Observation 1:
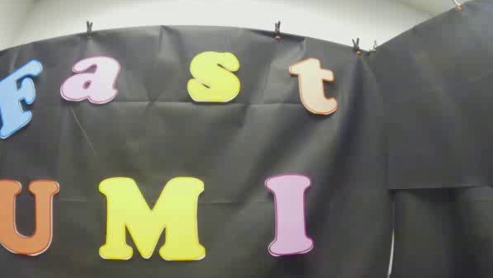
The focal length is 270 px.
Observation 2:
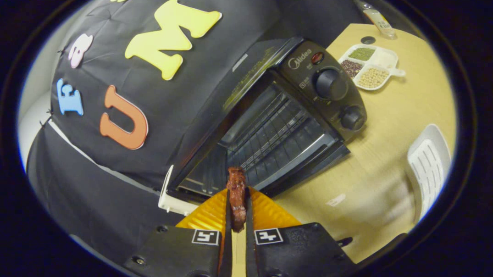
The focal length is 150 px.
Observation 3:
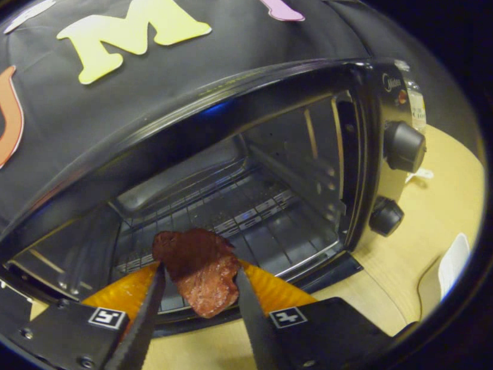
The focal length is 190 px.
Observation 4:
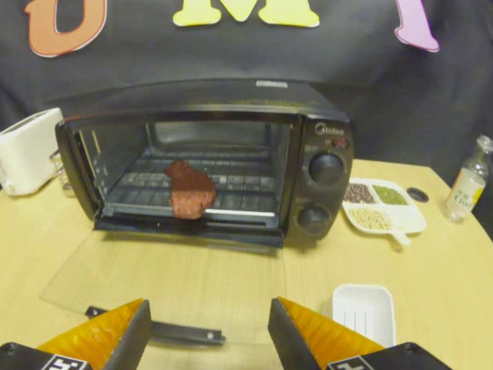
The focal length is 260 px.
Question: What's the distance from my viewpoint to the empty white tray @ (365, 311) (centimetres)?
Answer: 22.7

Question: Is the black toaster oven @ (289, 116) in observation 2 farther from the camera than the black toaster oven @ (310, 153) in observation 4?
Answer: yes

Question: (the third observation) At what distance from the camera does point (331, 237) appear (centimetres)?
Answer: 16.0

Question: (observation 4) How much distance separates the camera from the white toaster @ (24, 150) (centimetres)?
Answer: 38.1

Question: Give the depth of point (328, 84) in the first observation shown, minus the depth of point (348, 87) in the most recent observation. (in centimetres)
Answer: 44.8

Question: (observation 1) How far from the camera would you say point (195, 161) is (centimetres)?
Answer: 86.0

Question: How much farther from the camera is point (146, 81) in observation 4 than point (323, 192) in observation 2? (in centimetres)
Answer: 35.5

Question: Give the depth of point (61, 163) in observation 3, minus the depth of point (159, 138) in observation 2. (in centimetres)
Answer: -28.6

